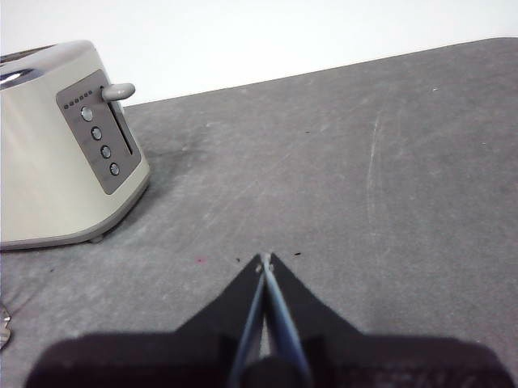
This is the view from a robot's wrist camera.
TCP to the lever, side/vertical/depth components (cm)? No need to be exact.
Answer: left 15 cm, up 4 cm, forward 27 cm
